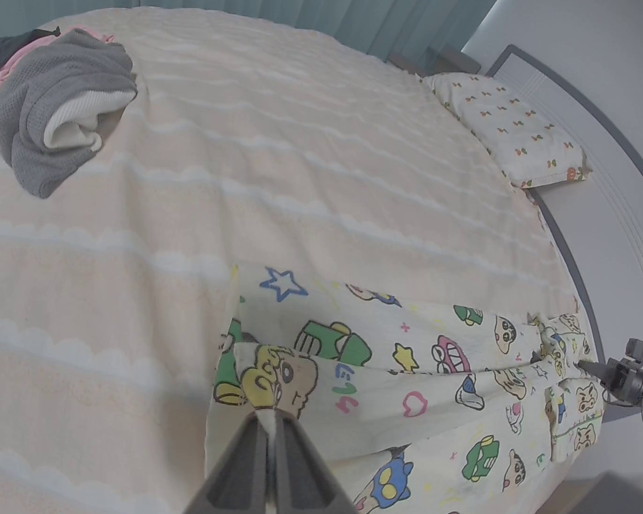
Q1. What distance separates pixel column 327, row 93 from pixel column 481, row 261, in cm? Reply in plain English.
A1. Between pixel column 327, row 93 and pixel column 481, row 261, the distance is 36.6 centimeters.

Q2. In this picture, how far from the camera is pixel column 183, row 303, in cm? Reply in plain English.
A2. From the viewpoint of this photo, pixel column 183, row 303 is 13.1 centimeters away.

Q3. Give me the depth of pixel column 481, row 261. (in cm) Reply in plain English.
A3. From the lens, pixel column 481, row 261 is about 31.3 centimeters away.

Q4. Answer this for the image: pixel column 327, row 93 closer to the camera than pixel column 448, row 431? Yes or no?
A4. No.

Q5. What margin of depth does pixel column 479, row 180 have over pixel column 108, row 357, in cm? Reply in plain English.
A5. Along the optical axis, pixel column 479, row 180 is offset behind pixel column 108, row 357 by 40.6 centimeters.

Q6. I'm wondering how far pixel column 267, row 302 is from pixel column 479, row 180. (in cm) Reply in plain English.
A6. In the real scene, pixel column 479, row 180 and pixel column 267, row 302 are separated by 56.7 centimeters, point to point.

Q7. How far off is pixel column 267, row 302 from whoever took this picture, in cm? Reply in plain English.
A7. Looking through the camera, pixel column 267, row 302 is about 12.8 centimeters away.

